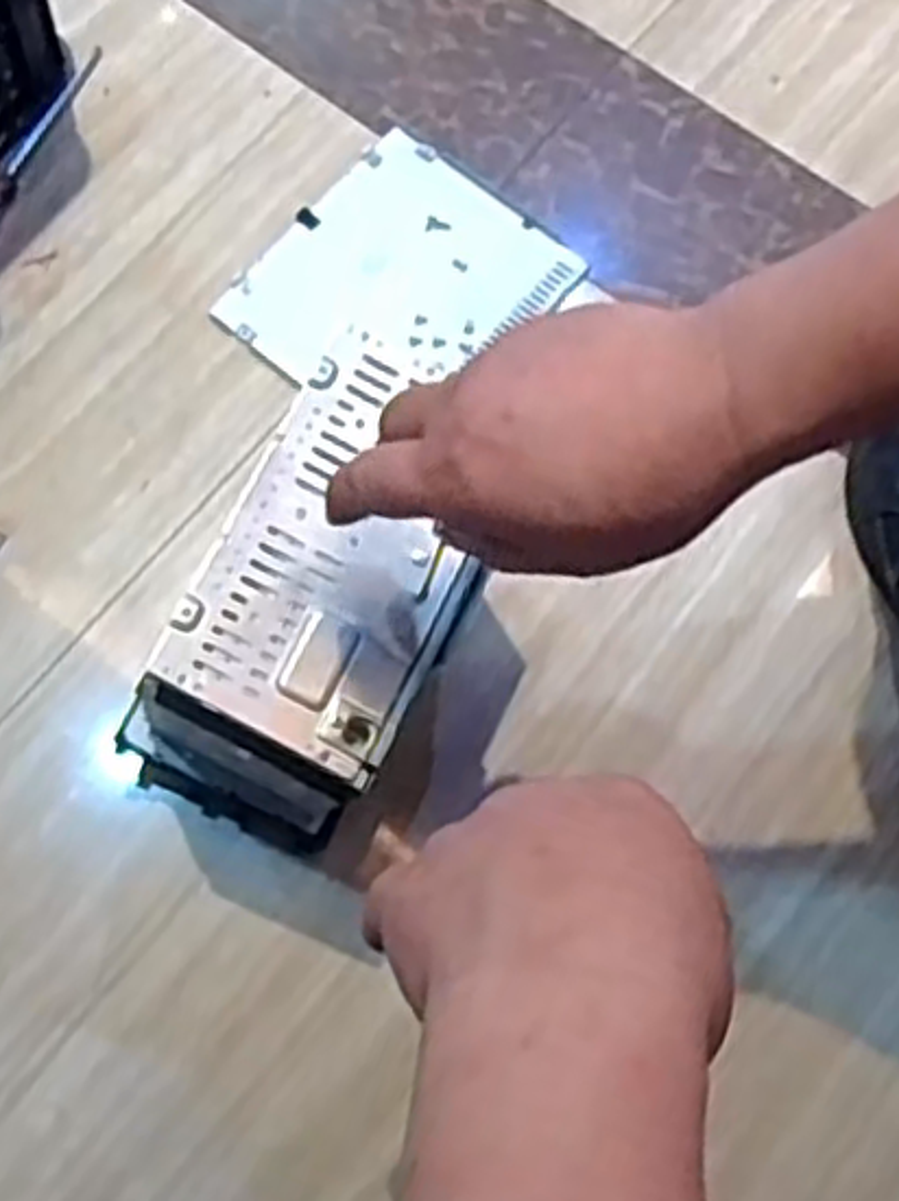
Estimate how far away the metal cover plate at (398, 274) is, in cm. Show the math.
Edges: (480, 185), (295, 385)
Actual span ≈ 16.7 cm
Apparent span = sqrt((480 - 295)^2 + (385 - 185)^2) = 272 px
Focal length ≈ 1300 px
Depth = focal length * actual span / apparent span = 1300 * 16.7 / 272 = 79.8 cm
